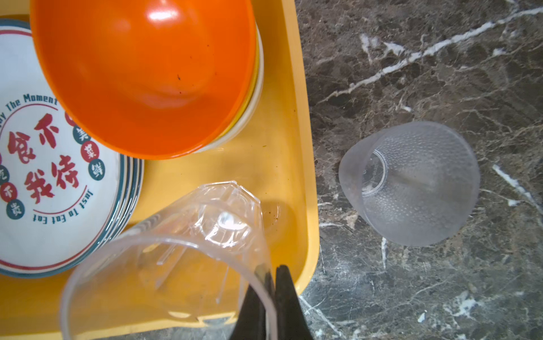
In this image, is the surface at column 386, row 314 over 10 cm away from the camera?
Yes.

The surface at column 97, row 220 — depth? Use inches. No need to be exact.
The depth is 7 in.

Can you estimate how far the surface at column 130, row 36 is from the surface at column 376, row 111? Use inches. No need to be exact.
It's about 8 in.

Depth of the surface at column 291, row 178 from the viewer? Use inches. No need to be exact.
Maybe 7 in.

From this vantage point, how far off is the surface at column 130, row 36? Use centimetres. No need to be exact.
12 cm, roughly.

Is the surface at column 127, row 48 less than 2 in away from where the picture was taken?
No.

